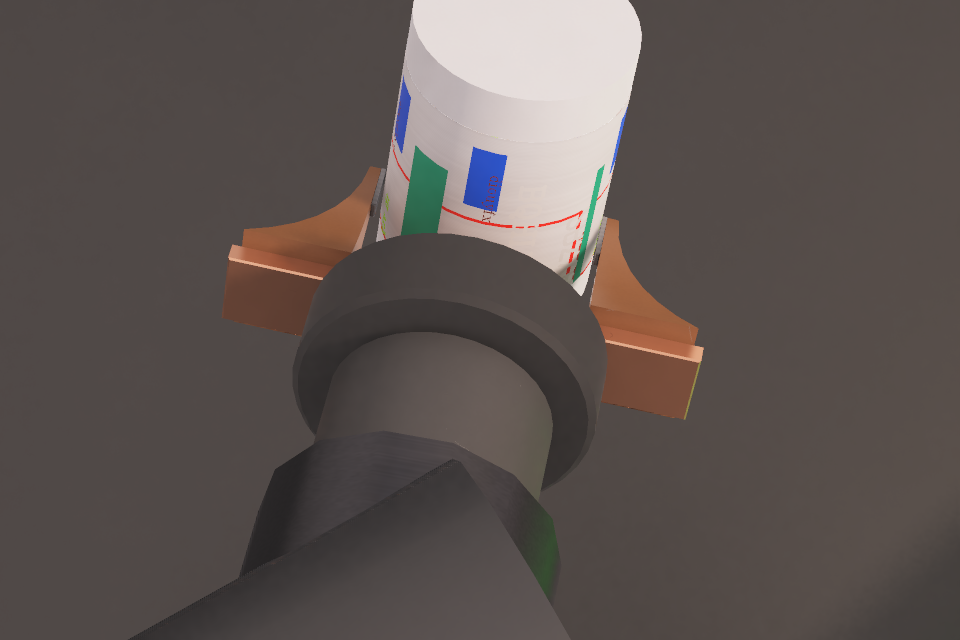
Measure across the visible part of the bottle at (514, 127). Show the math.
True size ≈ 6.1 cm
Endpoints: (398, 102), (617, 150)
Apparent size = sqrt((617 - 398)^2 + (150 - 102)^2) = 224 px
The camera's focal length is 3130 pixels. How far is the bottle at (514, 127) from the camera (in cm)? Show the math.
Distance = focal length * true size / apparent size = 3130 * 6.1 / 224 = 85.2 cm
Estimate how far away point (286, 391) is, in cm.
119.8
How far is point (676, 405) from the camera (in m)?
0.85
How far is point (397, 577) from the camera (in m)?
0.72
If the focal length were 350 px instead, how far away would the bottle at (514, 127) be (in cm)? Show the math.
Distance = focal length * true size / apparent size = 350 * 6.1 / 224 = 9.5 cm
